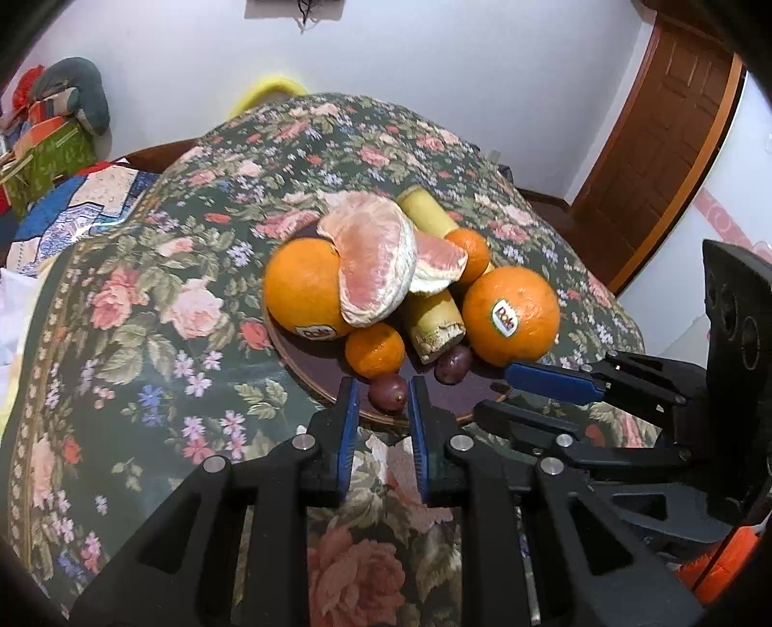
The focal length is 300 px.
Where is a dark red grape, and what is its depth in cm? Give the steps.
Pixel: (454, 362)
Endpoints: (441, 382), (466, 346)
Size in pixels = √((466 − 441)² + (382 − 346)²) = 44 px
Real size ≈ 2.7 cm
Distance = focal length × real size ÷ size in pixels = 300 × 2.7 ÷ 44 = 18.4 cm
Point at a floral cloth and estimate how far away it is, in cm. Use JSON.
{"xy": [154, 369], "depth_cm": 12.9}
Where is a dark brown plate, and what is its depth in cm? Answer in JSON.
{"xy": [320, 364], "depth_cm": 16.1}
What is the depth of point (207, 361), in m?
0.149
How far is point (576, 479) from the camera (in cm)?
5.6
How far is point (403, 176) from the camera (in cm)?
36.5
